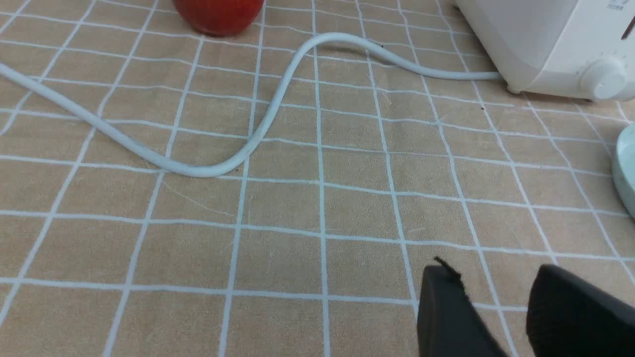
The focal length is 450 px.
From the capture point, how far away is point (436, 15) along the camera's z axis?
1.675ft

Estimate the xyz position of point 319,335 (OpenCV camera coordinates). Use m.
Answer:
(-0.001, 0.074, 0.220)

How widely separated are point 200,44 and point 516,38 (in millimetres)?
267

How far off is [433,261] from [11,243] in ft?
0.738

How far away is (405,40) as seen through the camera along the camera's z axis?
45.4 centimetres

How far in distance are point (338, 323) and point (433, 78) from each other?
0.876ft

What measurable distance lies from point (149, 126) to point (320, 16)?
0.234m

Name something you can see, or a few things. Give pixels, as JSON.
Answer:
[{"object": "white cord", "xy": [260, 131]}]

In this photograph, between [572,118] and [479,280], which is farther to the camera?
[572,118]

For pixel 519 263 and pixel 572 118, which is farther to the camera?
pixel 572 118

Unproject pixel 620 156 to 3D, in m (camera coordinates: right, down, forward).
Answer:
(0.231, -0.021, 0.346)

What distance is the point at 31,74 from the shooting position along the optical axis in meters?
0.314

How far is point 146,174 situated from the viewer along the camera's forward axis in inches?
10.55

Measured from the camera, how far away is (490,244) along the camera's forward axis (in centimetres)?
28.4

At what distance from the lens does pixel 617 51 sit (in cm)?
35.1

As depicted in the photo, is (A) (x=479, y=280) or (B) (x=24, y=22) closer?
(A) (x=479, y=280)

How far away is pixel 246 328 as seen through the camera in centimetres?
21.5

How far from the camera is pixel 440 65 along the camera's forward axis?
43.2 centimetres
